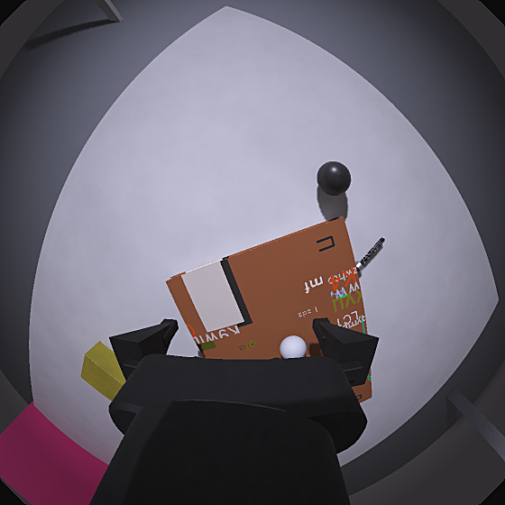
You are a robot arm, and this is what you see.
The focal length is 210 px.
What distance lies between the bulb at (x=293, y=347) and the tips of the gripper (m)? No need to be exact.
0.05 metres.
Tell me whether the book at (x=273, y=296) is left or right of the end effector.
From what I can see, right.
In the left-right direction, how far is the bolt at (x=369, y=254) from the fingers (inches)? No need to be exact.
Estimate: 4 inches right.
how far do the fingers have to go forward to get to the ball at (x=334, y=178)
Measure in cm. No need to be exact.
The ball at (x=334, y=178) is 2 centimetres ahead.
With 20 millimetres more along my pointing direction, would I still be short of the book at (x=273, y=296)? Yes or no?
Yes
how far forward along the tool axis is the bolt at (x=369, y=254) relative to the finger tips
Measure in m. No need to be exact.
The bolt at (x=369, y=254): 0.04 metres.
